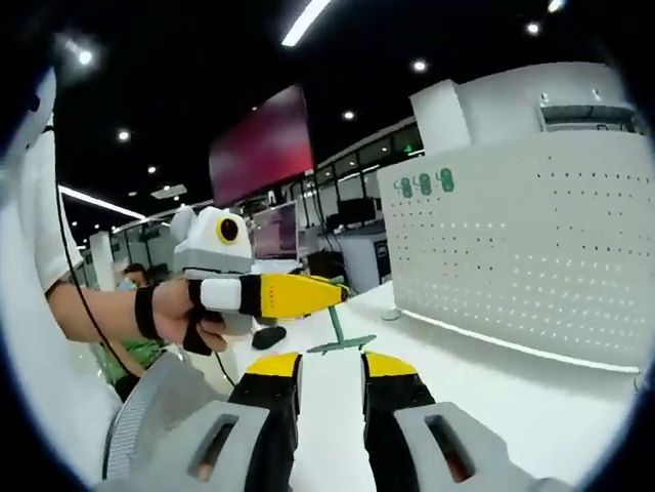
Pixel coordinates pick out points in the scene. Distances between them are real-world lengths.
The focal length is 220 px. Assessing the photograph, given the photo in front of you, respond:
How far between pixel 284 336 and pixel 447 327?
1.326 feet

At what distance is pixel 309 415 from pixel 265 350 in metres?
0.244

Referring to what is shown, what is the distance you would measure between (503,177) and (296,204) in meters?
0.692

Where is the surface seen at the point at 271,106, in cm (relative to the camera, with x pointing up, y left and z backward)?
(52.9, 21.4, -62.7)

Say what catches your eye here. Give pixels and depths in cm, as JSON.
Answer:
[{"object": "desk", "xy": [491, 390], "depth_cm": 21.2}]

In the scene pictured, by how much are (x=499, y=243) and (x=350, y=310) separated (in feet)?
1.484

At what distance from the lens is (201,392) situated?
21.8 cm

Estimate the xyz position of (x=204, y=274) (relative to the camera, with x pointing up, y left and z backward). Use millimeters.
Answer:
(-17, 103, -153)

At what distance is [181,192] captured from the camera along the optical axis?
4.697 metres

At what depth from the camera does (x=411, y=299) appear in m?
0.503

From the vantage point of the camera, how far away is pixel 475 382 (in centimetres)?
24.2

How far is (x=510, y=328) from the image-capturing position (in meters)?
0.278

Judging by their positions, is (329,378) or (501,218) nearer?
(501,218)

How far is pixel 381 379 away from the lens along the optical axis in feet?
0.250

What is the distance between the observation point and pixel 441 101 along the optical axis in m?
1.960

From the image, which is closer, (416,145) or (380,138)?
(416,145)

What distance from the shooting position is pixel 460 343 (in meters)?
0.351

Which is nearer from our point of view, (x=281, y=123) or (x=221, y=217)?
(x=221, y=217)
